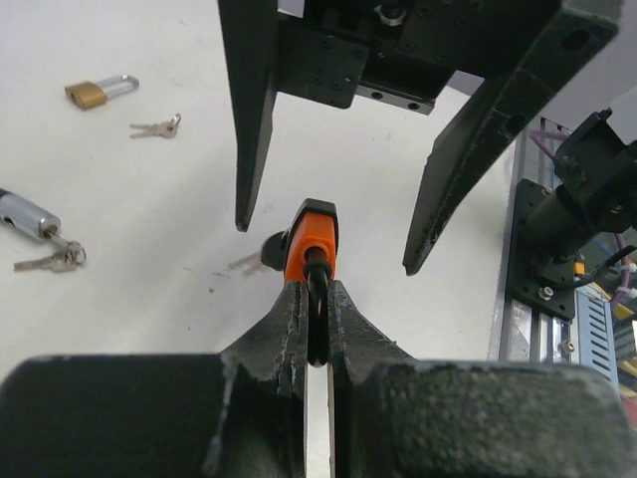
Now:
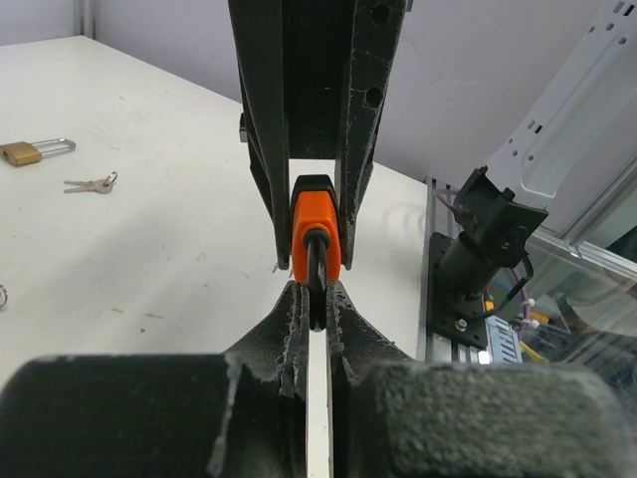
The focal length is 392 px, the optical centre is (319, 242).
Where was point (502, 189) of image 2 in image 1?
[627, 142]
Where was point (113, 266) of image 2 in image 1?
[181, 220]
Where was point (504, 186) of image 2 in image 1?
[631, 139]
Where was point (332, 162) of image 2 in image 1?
hidden
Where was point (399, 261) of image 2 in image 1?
[480, 214]
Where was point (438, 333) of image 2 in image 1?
[518, 300]
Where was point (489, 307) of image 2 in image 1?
[579, 269]
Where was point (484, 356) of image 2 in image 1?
[569, 328]
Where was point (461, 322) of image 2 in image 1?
[546, 289]
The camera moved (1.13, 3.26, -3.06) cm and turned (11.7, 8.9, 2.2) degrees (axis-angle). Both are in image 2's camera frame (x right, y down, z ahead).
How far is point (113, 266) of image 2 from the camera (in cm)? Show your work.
Match in image 1: (181, 220)
Lens distortion: small
Without the rotation = (181, 220) rotated by (-11.7, -8.9, -2.2) degrees = (107, 309)
Shift in y = 309 − 266 = 43 px
Pixels from centre = 309 − 242 = 67 px
Depth = (focal length × move down − pixels from centre × move ahead) ÷ shift = (392 × 3.26 − 67 × (-3.06)) ÷ 43 = (1277.92 − (-205.02)) ÷ 43 = 1482.94 ÷ 43 = 34.5 cm
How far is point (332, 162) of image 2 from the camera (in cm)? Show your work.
Match in image 1: hidden, so can't triangulate
Depth ≈ 64.7 cm
